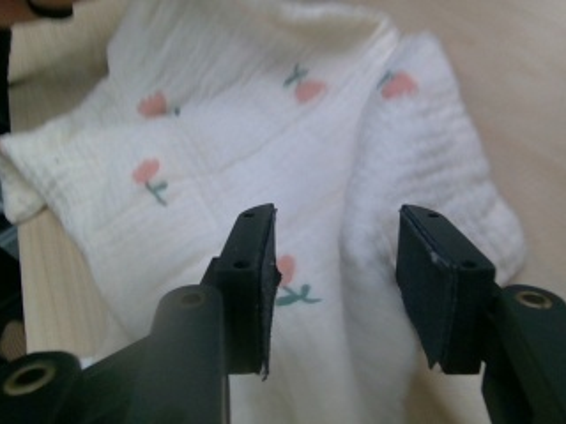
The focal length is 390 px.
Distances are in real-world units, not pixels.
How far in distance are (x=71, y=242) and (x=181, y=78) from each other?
11.2cm

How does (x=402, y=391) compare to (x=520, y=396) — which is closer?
(x=520, y=396)

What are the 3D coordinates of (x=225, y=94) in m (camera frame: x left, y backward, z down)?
(0.033, -0.223, -0.068)

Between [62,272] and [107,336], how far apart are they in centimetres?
5.0

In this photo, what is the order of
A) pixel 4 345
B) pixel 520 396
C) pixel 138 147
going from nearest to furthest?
pixel 520 396 → pixel 138 147 → pixel 4 345

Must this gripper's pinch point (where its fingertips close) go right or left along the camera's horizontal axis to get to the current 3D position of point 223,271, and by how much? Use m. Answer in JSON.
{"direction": "left", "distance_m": 0.026}

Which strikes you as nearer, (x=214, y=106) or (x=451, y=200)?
(x=451, y=200)

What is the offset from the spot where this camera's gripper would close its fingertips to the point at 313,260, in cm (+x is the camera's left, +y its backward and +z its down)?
(0.3, -2.9, 1.1)

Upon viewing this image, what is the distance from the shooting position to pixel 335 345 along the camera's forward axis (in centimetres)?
11.7

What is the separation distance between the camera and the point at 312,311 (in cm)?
12.7

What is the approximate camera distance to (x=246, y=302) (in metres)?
0.072

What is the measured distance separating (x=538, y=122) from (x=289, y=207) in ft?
0.355

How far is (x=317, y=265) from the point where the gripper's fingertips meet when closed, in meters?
0.029

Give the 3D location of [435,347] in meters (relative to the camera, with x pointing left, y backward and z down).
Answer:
(-0.031, -0.075, 0.027)

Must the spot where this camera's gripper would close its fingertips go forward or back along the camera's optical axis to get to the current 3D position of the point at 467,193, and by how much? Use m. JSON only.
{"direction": "forward", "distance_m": 0.025}

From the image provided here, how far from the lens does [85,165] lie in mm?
219

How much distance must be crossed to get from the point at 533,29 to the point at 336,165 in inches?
4.66

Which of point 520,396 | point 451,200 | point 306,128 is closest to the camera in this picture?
point 520,396

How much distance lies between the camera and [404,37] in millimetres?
197

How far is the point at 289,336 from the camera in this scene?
5.06 inches

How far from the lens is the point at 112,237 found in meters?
0.188

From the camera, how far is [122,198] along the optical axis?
0.655 ft

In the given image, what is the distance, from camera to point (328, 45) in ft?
0.668

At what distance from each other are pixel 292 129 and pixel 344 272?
94 millimetres

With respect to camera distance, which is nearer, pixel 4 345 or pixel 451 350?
pixel 451 350

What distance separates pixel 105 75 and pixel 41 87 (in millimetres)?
59

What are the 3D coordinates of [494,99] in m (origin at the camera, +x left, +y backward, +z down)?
(-0.093, -0.163, -0.049)
